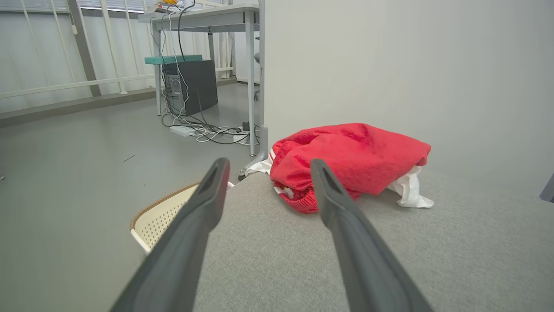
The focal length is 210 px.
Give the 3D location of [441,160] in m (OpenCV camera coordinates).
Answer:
(0.531, 0.037, 0.672)

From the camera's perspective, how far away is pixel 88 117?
6.556 ft

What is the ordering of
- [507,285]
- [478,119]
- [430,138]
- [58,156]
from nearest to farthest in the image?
[507,285], [478,119], [430,138], [58,156]

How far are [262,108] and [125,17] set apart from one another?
230.2 centimetres

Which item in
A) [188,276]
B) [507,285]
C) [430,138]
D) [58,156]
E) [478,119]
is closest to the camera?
[188,276]

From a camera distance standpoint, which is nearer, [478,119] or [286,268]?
[286,268]

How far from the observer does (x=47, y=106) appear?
77.74 inches

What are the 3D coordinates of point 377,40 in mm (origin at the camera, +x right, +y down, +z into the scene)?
(320, -344, 663)

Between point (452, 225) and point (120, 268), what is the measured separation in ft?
2.87

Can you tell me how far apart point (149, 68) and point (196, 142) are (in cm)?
176.0

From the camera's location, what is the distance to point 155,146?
1413mm

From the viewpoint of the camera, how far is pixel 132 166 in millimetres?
1188

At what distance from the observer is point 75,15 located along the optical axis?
6.176 ft

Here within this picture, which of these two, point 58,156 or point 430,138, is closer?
point 430,138

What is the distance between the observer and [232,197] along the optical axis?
37.0 centimetres

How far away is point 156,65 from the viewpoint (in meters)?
1.75

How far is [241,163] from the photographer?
1203 millimetres

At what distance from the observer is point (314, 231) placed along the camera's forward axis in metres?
0.29

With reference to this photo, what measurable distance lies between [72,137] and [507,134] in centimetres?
240.4

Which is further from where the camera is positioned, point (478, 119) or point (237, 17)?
point (237, 17)

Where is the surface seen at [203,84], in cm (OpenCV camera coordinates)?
(-69.6, -62.3, 203.1)

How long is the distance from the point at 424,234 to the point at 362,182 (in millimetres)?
104

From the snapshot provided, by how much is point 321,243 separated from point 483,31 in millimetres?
685
